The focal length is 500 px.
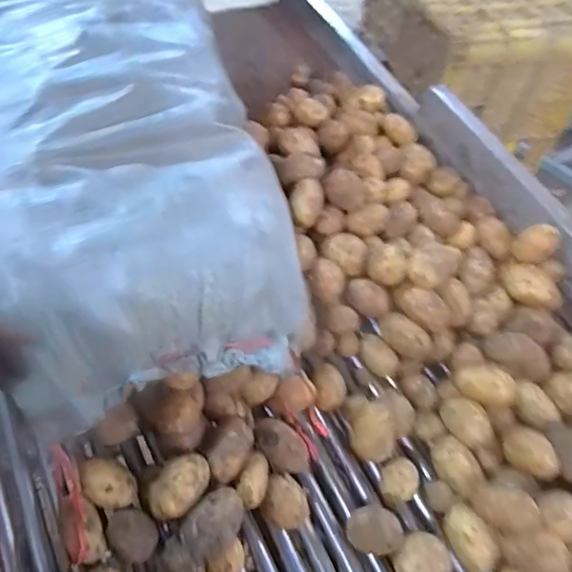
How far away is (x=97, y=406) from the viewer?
17.58 inches

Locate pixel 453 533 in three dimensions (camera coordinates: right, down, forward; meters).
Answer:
(0.154, 0.235, 0.549)

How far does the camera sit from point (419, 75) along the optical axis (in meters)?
0.97

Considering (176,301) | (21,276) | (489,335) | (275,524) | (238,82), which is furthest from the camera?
(238,82)

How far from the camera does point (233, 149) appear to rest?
51.5 centimetres

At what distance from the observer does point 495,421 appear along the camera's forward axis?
627mm

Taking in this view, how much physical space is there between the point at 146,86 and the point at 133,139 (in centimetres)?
5.8

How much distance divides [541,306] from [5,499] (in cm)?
64.1

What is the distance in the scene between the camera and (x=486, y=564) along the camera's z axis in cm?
54.4

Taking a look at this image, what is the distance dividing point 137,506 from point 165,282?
217mm

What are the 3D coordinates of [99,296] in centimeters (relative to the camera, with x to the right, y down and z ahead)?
(-16.9, 0.9, 43.3)

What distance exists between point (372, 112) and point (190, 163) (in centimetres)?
38.3

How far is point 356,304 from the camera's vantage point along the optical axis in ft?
2.14

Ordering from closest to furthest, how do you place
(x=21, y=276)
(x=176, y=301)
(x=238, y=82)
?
(x=21, y=276) → (x=176, y=301) → (x=238, y=82)

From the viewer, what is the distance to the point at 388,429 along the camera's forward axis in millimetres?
575

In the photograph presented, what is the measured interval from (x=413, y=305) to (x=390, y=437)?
0.15 meters

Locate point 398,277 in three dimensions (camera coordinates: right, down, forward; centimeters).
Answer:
(12.5, -1.4, 62.2)

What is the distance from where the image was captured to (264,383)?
542mm

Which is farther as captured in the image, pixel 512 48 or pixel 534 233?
pixel 512 48

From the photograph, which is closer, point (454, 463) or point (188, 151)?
point (188, 151)

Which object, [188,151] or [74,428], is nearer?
[74,428]

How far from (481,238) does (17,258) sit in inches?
22.47

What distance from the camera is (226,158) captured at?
0.51 metres
